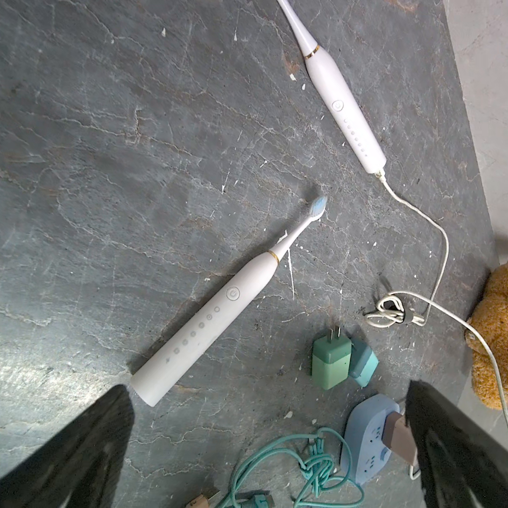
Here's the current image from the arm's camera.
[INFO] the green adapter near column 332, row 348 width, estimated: 1.7 inches
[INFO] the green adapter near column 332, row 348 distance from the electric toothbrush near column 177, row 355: 6.9 inches
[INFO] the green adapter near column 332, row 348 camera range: 12.1 inches
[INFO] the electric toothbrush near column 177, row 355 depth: 7.8 inches
